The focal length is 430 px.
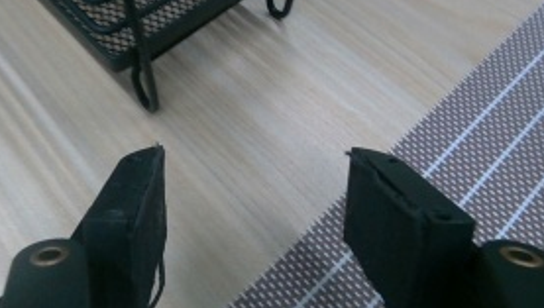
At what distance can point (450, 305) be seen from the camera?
0.247ft

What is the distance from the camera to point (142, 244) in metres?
0.072

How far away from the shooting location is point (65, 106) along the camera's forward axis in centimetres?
13.8

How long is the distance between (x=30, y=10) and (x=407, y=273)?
16.4 centimetres

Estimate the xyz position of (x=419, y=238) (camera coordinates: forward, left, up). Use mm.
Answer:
(72, -23, -14)

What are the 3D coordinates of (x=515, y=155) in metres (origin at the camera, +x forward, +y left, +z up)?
(0.144, -0.076, -0.001)

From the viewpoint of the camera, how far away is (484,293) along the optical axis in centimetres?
6.6

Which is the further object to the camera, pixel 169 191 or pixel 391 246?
pixel 169 191

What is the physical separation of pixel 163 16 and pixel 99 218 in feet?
0.255

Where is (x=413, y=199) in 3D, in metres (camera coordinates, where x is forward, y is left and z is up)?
(0.077, -0.024, -0.008)

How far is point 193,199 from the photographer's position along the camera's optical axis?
126 mm

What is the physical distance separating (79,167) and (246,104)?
0.058 metres

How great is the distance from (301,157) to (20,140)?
91 mm

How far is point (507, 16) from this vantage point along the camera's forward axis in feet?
0.580

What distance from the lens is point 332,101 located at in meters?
0.149

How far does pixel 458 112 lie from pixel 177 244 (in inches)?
4.00

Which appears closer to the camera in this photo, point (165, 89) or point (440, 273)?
point (440, 273)

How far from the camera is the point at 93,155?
130 mm

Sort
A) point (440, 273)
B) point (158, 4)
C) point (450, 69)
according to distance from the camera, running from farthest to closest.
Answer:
point (450, 69)
point (158, 4)
point (440, 273)

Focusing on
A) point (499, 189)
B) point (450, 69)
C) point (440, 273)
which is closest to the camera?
point (440, 273)

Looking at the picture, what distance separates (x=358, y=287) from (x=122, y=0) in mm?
95

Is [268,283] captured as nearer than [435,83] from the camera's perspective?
Yes

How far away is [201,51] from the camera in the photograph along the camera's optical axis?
0.508 ft
